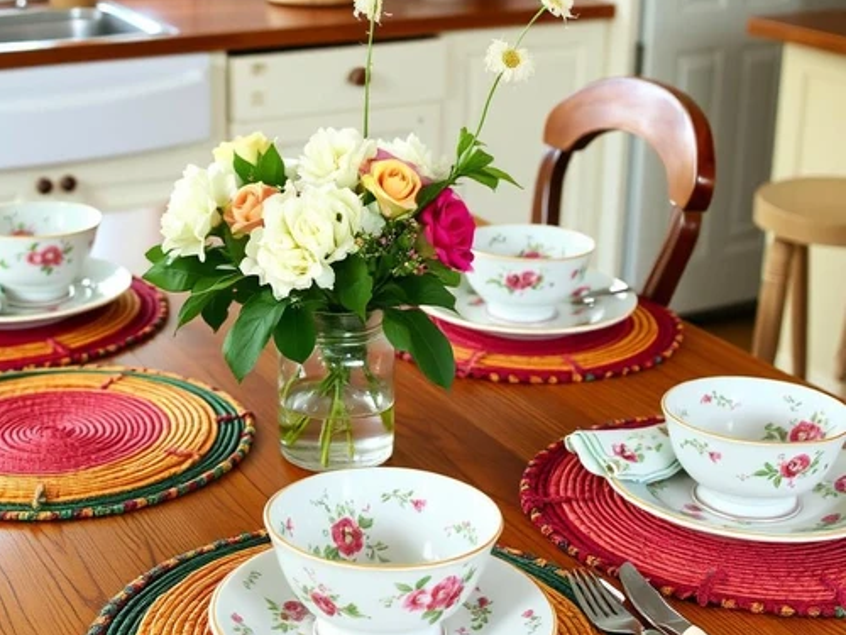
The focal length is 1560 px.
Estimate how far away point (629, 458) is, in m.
1.384
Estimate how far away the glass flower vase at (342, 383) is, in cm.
142.6
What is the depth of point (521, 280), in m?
1.760
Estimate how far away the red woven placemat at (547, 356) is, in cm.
169.4
